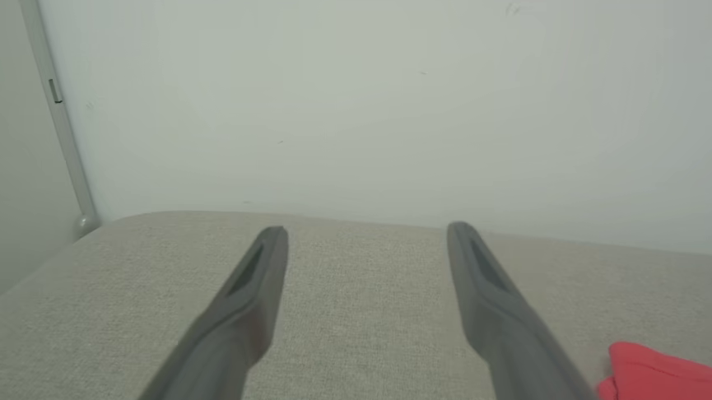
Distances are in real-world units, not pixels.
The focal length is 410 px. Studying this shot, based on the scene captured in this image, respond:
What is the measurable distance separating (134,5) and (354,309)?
0.527 metres

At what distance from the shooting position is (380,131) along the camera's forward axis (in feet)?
1.988

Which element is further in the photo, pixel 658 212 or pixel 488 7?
pixel 658 212

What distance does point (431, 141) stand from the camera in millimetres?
602

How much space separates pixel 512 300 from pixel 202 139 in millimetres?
646

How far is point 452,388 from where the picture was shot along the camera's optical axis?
26.5cm

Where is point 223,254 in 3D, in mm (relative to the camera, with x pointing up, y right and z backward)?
(-55, -133, -416)

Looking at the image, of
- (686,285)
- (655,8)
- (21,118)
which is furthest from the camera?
(21,118)

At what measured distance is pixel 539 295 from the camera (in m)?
0.355

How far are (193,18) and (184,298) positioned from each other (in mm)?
409

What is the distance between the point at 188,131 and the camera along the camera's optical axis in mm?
649

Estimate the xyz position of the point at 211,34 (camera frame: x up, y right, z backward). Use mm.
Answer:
(231, -201, -579)

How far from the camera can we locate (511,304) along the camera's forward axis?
75 millimetres

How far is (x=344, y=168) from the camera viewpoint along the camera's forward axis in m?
0.639

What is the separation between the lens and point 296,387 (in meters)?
0.267

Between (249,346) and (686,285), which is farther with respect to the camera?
(686,285)

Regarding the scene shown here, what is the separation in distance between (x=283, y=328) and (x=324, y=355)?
4.3 centimetres

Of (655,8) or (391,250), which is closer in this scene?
(391,250)

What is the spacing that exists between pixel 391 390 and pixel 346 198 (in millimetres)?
418

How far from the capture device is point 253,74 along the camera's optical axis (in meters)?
0.596

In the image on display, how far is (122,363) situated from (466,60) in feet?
1.677

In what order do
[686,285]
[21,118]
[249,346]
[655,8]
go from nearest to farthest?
[249,346], [686,285], [655,8], [21,118]

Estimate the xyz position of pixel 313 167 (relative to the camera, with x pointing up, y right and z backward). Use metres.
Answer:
(0.051, -0.067, -0.646)
